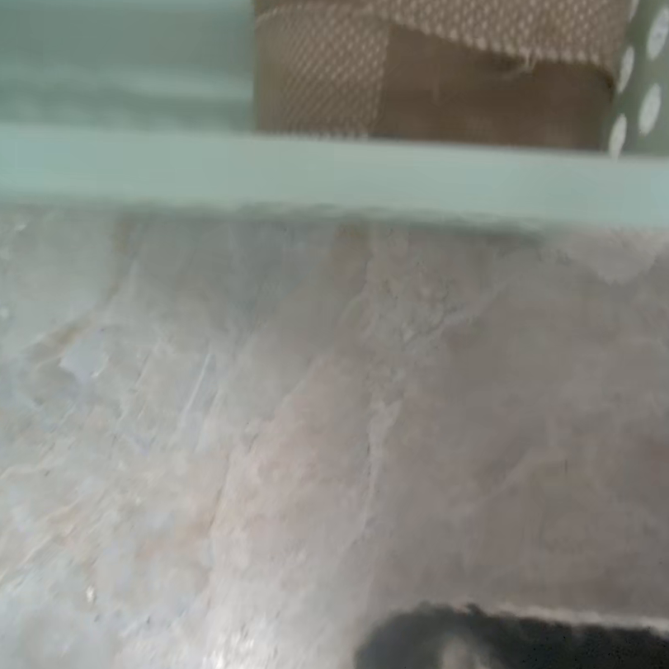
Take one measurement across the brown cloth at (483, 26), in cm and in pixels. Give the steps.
Real span ≈ 8.7 cm
Edge pixels: (256, 26), (625, 26)
Span in pixels = 625 − 256 = 369 px
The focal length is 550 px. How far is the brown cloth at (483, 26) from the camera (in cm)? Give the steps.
Distance from the camera = focal length × real span / span in pixels = 550 × 8.7 / 369 = 13.0 cm
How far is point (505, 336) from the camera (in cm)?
18.1
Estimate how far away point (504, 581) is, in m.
0.189
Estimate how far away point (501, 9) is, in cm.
12.0
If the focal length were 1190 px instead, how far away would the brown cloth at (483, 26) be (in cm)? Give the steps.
Distance from the camera = focal length × real span / span in pixels = 1190 × 8.7 / 369 = 28.1 cm
